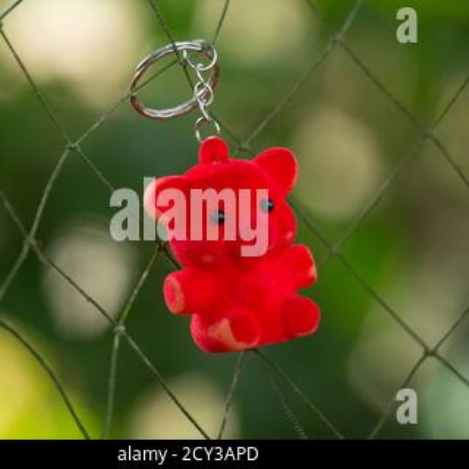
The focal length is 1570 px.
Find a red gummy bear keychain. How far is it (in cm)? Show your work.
Position in the image: (232, 232)
Edge pixels: (176, 44), (261, 343)
Size in the image = √((261 − 176)² + (343 − 44)²) = 311 px
Actual size ≈ 7.7 cm
Depth = focal length × actual size / size in the image = 1570 × 7.7 / 311 = 38.9 cm
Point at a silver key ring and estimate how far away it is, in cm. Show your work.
Position in the image: (159, 56)
Edge pixels: (135, 109), (211, 46)
Size in the image = √((211 − 135)² + (109 − 46)²) = 99 px
Actual size ≈ 2.6 cm
Depth = focal length × actual size / size in the image = 1570 × 2.6 / 99 = 41.2 cm
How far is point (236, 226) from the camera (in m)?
0.387
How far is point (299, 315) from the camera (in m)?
0.396
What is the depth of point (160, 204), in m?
0.388
